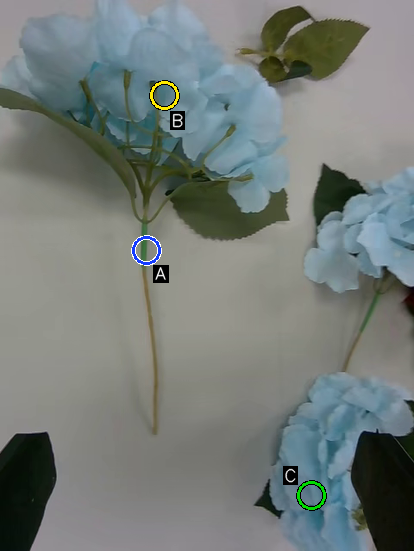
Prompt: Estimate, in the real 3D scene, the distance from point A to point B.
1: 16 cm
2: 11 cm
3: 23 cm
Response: 2: 11 cm

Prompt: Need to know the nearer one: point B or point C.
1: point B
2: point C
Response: 1: point B

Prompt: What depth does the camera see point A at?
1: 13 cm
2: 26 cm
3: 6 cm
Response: 2: 26 cm

